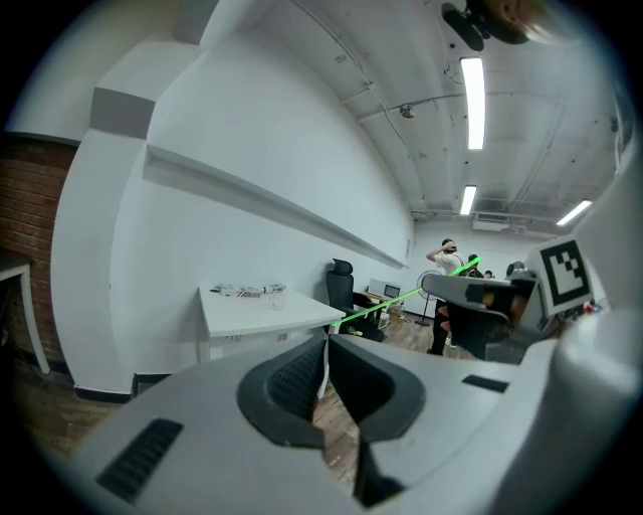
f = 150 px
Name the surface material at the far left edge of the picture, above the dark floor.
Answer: It is a reddish-brown brick wall.
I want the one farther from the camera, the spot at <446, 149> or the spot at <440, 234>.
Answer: Looks like the spot at <440, 234>.
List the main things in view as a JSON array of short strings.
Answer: ["gripper", "table", "office chair", "people", "ceiling lights", "black-and-white square marker", "brick wall", "wooden floor"]
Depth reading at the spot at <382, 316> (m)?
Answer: Depth: 2.59 m.
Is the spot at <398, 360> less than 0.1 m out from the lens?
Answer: yes
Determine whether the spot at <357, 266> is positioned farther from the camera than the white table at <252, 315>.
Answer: yes
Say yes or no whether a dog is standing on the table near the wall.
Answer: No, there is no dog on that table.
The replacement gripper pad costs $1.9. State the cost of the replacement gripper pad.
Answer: $1.9
